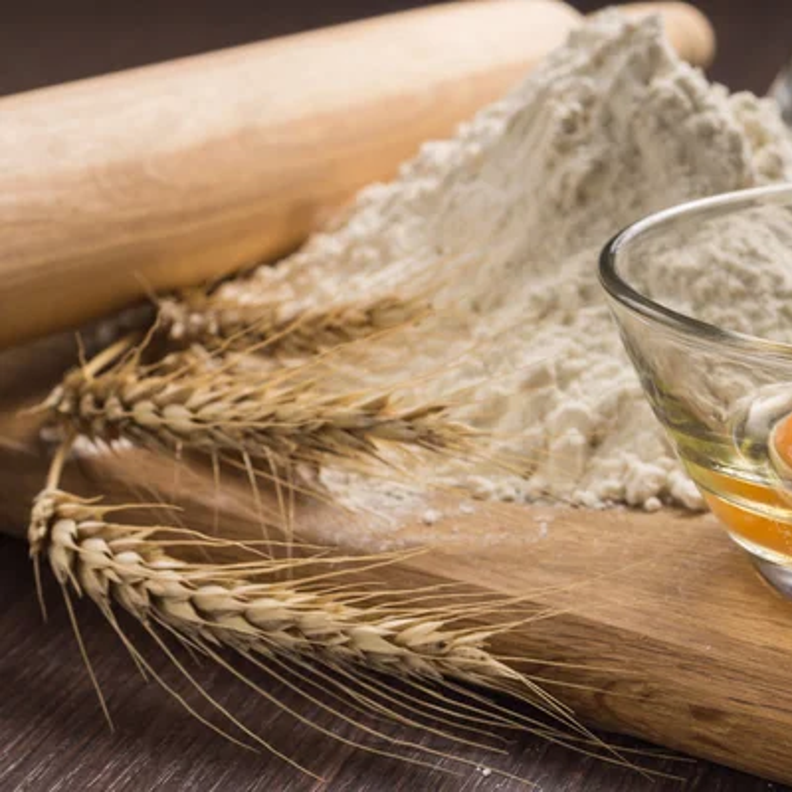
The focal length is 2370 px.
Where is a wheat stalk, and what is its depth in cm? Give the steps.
Pixel: (296, 630)
Endpoints: (28, 535), (628, 761)
Size in the image = √((628 − 28)² + (761 − 535)²) = 641 px
Physical size ≈ 10.4 cm
Distance = focal length × physical size ÷ size in the image = 2370 × 10.4 ÷ 641 = 38.5 cm
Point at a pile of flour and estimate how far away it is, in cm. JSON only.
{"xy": [555, 232], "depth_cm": 48.5}
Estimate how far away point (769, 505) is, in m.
0.38
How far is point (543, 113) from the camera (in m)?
0.50
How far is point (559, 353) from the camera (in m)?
0.45
